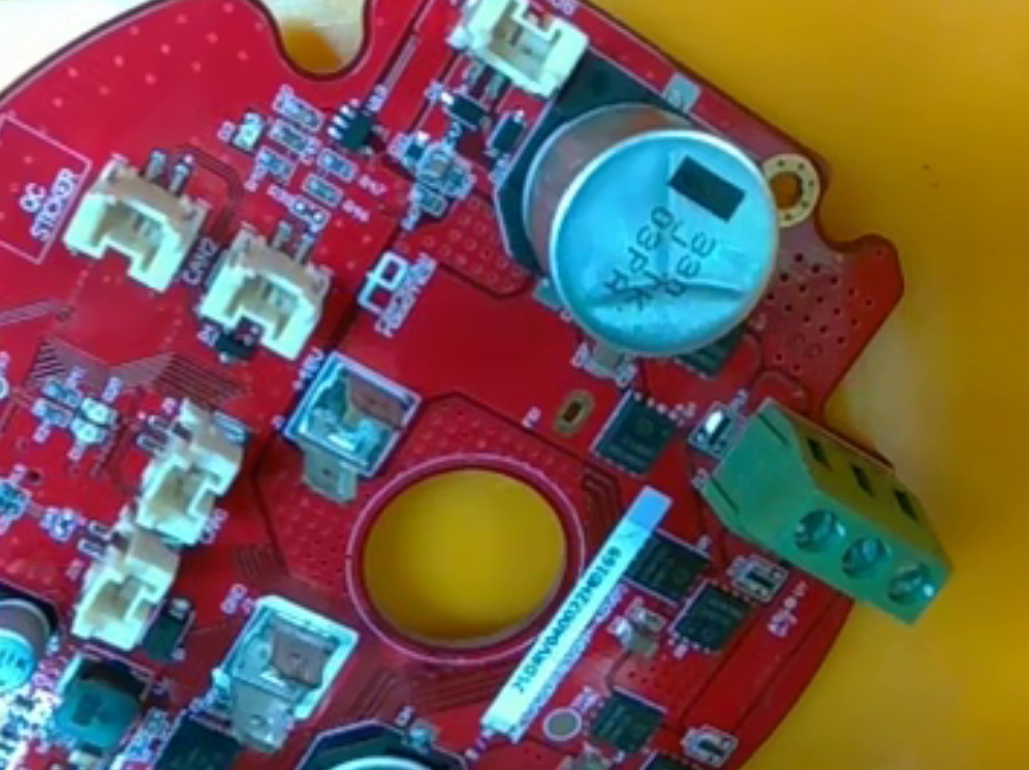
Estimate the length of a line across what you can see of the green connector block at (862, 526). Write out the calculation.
Real span ≈ 2.0 cm
Opposite edges: (728, 453), (950, 574)
Span in the image = √((950 - 728)² + (574 - 453)²) = 253 px
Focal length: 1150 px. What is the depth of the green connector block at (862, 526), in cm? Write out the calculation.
Depth = focal length × real span / span in the image = 1150 × 2.0 / 253 = 9.1 cm
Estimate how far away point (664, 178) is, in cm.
7.5
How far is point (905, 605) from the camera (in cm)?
9.3
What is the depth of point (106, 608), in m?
0.092
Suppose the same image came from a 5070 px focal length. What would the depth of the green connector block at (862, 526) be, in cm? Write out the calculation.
Depth = focal length × real span / span in the image = 5070 × 2.0 / 253 = 40.1 cm
